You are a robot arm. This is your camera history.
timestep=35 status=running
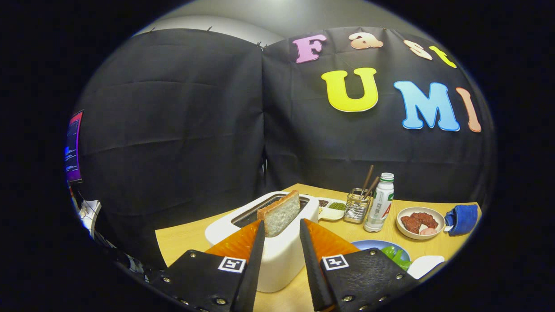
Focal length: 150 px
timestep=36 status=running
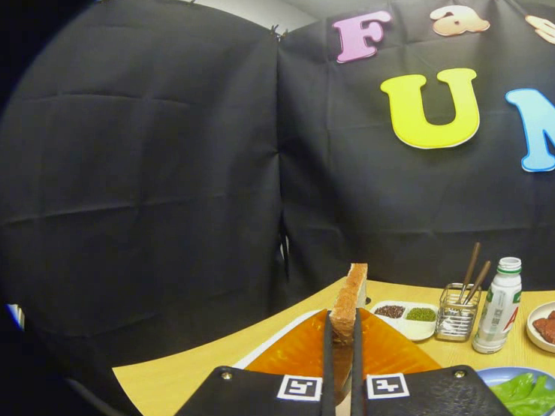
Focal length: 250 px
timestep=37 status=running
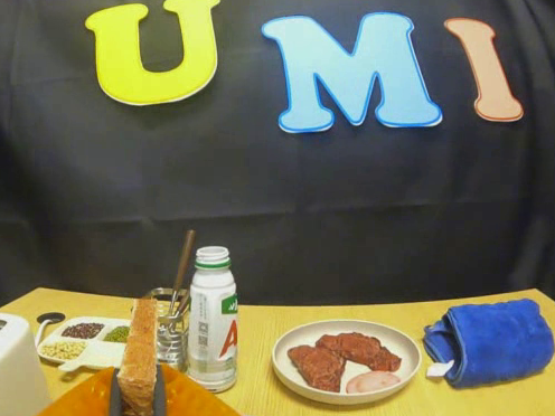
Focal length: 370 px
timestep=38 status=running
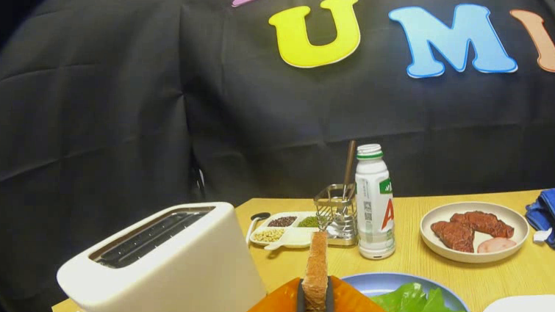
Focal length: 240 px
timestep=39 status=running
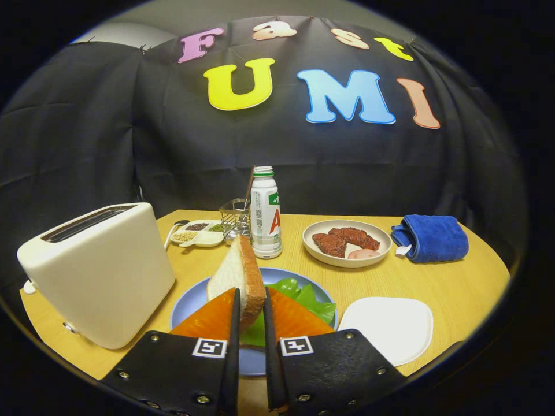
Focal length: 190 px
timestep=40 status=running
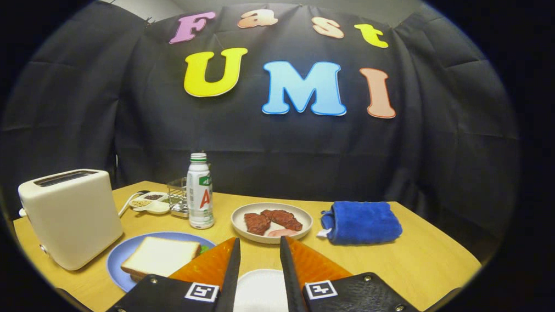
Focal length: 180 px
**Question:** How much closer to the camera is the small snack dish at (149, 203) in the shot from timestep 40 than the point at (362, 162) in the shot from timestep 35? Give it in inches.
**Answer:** 8.1 in

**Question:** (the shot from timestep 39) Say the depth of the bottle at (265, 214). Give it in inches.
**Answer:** ~14.2 in

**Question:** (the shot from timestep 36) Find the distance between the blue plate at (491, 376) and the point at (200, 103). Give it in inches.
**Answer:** ~42.4 in

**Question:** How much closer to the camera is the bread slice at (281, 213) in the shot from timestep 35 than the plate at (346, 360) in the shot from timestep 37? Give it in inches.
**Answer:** 11.0 in

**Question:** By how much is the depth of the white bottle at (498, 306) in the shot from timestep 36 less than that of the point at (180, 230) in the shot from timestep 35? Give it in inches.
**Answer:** 4.9 in

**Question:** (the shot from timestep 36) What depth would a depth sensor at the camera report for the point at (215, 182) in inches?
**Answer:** ~32.7 in

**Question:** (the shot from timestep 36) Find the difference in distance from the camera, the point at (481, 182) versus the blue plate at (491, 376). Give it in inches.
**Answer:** ~13.8 in

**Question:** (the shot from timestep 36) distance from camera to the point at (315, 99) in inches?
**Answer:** ~34.8 in

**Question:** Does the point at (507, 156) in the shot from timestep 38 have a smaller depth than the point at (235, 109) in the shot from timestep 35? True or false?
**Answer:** true

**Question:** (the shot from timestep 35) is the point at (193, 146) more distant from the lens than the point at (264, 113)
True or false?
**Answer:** false

